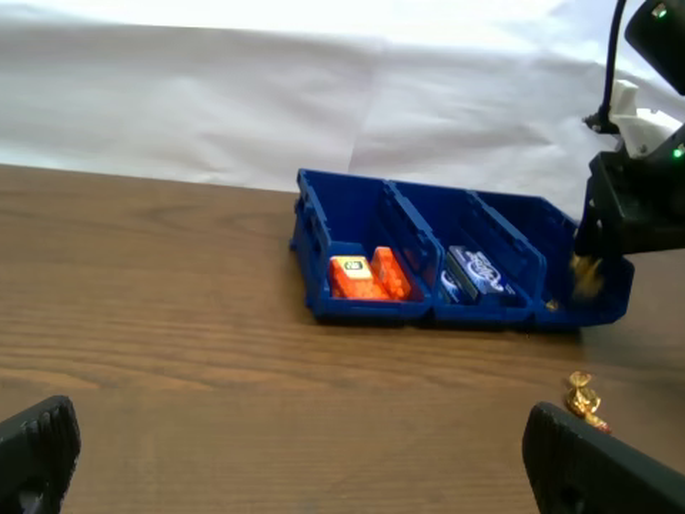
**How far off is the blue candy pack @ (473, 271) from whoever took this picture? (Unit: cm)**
44.6 centimeters.

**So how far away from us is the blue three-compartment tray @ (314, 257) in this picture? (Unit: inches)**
15.8 inches.

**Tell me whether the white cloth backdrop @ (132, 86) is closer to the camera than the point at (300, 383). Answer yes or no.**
No.

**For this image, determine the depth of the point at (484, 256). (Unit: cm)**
49.0 centimeters.

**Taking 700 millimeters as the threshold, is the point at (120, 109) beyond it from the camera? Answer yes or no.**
No.

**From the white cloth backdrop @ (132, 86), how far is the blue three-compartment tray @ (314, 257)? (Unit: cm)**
31.3 centimeters.

